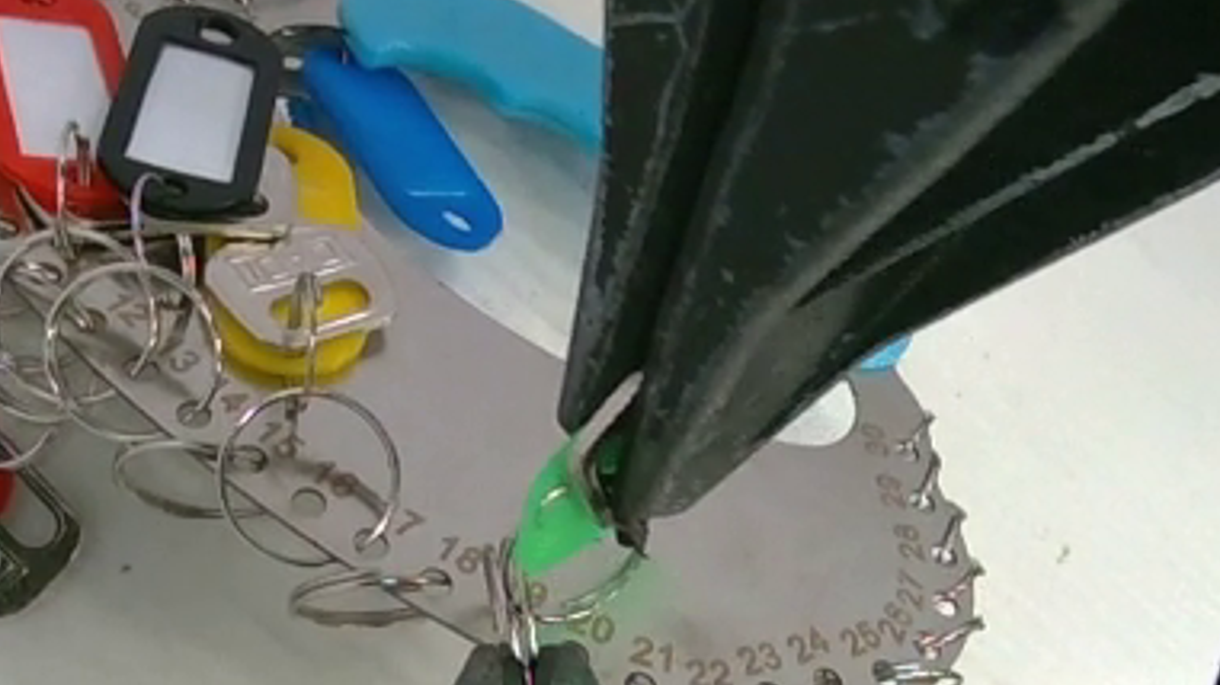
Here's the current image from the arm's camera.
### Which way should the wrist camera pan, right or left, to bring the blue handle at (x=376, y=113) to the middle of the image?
Left.

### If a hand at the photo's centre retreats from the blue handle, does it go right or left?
Right.

